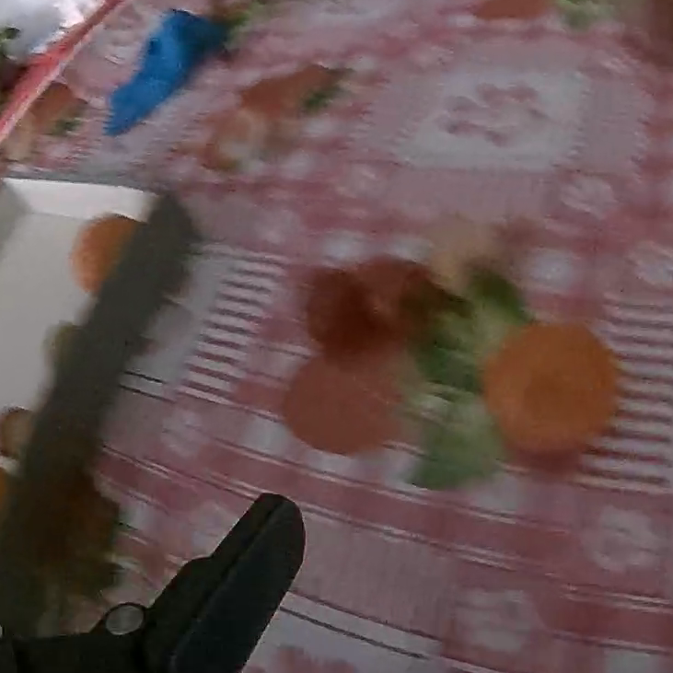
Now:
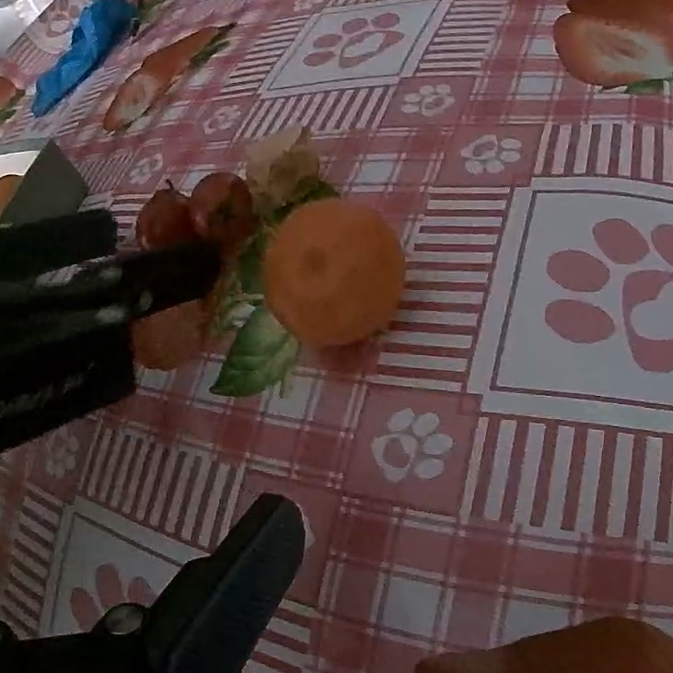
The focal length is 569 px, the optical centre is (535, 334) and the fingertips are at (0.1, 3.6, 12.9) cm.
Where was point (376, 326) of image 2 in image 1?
[594, 438]
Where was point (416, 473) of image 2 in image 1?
[629, 563]
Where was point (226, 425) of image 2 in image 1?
[430, 517]
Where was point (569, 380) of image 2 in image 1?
out of view
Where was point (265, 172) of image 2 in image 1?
[452, 267]
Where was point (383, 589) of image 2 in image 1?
[604, 660]
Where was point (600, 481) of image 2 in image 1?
out of view
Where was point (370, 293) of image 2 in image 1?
[601, 415]
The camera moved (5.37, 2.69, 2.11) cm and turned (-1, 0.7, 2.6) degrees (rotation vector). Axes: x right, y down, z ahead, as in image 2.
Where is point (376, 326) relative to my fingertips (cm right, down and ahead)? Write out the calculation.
Same point in image 1: (594, 438)
Lens distortion: small
Without the rotation = (594, 438) rotated by (1, -0.7, -2.6) degrees = (591, 425)
Shift in x = 591 - 376 = 215 px
Pixels from centre = 591 - 535 = 56 px
Depth = (focal length · move right - pixels from centre · move ahead) / shift = (569 · 5.37 - 56 · 2.11) / 215 = (3055.53 - 118.16) / 215 = 2937.37 / 215 = 13.7 cm
Right of the camera ≈ -4.0 cm
Down from the camera ≈ -0.2 cm
Offset = (right, down, depth) - fingertips = (-4.0, -0.2, 13.7) - (0.1, 3.6, 12.9) = (-4.1, -3.8, 0.8) cm
Is that point where the fingertips would close? no
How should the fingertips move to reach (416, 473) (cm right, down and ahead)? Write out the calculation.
Same point in image 1: (629, 563)
Lens distortion: noticeable, but triangulation still works here
Without the rotation = (629, 563) rotated by (1, -0.7, -2.6) degrees = (631, 547)
Shift in x = 631 - 416 = 215 px
Pixels from centre = 631 - 535 = 96 px
Depth = (focal length · move right - pixels from centre · move ahead) / shift = (569 · 5.37 - 96 · 2.11) / 215 = (3055.53 - 202.56) / 215 = 2852.97 / 215 = 13.3 cm
Right of the camera ≈ -2.9 cm
Down from the camera ≈ 3.4 cm
Offset = (right, down, depth) - fingertips = (-2.9, 3.4, 13.3) - (0.1, 3.6, 12.9) = (-3.0, -0.2, 0.4) cm
Is that point where the fingertips would close? maybe
